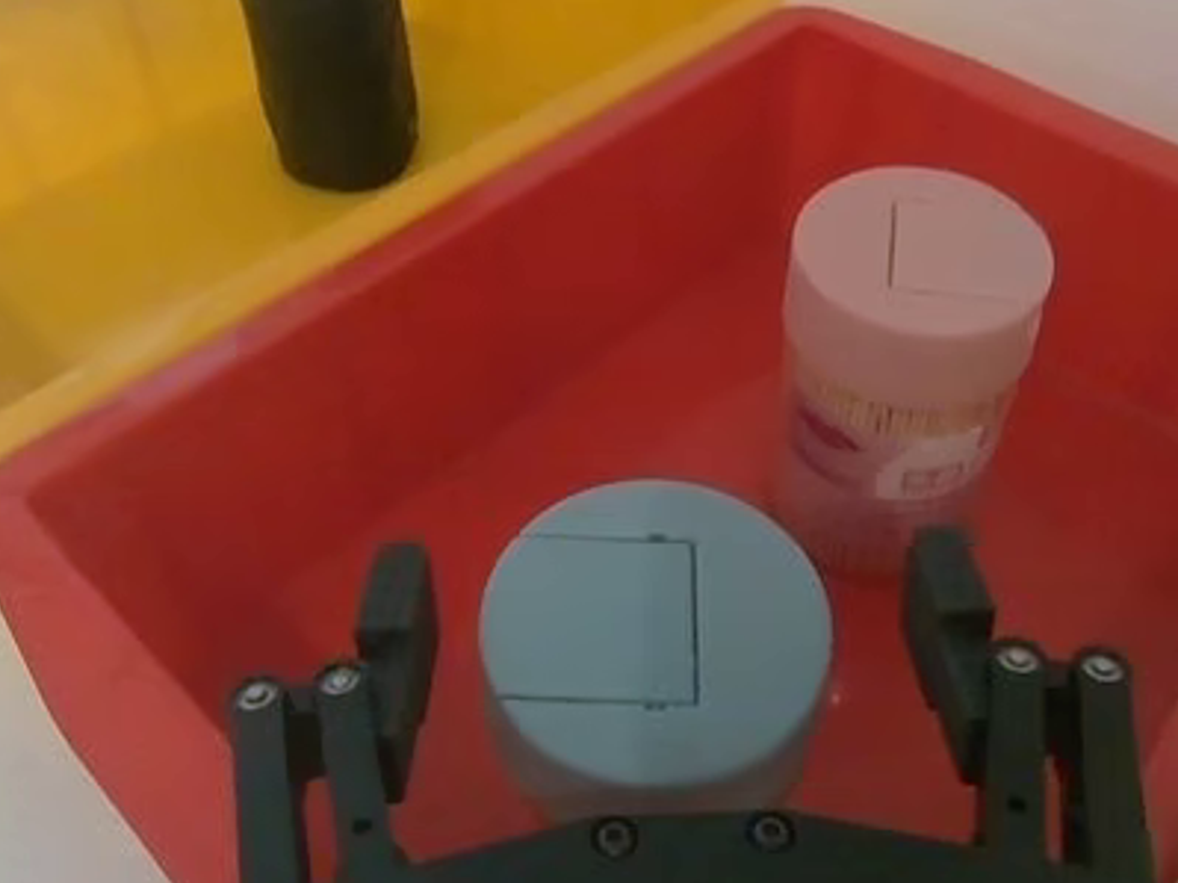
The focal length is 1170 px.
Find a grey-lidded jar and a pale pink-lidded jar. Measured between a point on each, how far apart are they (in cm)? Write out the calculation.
Grey-lidded jar: at (651, 636), depth ≈ 16.3 cm
Pale pink-lidded jar: at (910, 355), depth ≈ 20.9 cm
Offset across the image ≈ 6.1 cm
Depth offset = 20.9 - 16.3 = 4.6 cm
Total distance = √(offset across the image² + depth offset²) = √(6.1² + 4.6²) = 7.6 cm
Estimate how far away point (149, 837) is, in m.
0.157
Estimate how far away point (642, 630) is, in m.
0.163
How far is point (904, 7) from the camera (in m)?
0.369
